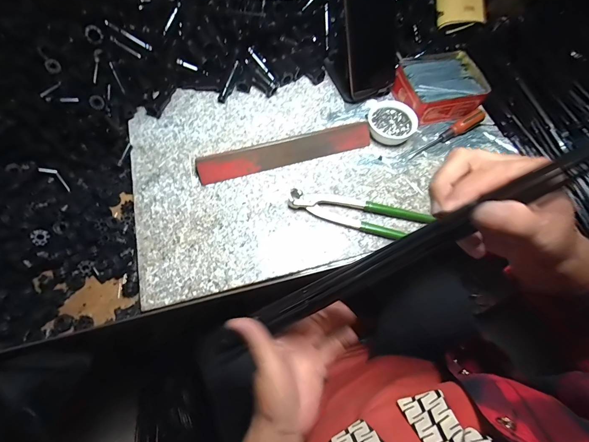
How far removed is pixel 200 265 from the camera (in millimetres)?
372

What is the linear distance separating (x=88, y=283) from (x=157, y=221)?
11.7 centimetres

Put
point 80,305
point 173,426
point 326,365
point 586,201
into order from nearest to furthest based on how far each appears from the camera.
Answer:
point 326,365 < point 80,305 < point 586,201 < point 173,426

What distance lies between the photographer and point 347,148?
46.3cm

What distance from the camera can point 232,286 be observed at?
362 mm

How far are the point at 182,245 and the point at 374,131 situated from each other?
32.5 cm

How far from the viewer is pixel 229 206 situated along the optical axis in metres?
0.409

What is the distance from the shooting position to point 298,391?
0.290 meters

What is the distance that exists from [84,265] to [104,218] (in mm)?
69

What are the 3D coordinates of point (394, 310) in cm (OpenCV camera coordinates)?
(16.1, 14.5, 48.1)

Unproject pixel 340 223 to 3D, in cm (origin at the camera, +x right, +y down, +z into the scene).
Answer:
(6.2, 0.3, 40.4)

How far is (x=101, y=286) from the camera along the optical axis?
1.241 ft

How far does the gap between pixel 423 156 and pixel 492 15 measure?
19.44 inches

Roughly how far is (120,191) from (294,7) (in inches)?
15.95

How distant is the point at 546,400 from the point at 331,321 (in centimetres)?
18.3

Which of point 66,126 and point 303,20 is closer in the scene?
point 66,126

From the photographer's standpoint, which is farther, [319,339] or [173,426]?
[173,426]

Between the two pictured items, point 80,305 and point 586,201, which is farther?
point 586,201

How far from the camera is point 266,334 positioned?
0.892 ft

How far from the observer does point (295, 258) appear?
381mm

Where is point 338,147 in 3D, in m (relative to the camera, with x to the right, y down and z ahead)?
(0.067, -0.112, 0.459)

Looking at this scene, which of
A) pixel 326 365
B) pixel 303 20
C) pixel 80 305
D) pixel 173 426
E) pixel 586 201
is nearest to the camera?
pixel 326 365

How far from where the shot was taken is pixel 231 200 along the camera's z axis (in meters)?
0.413
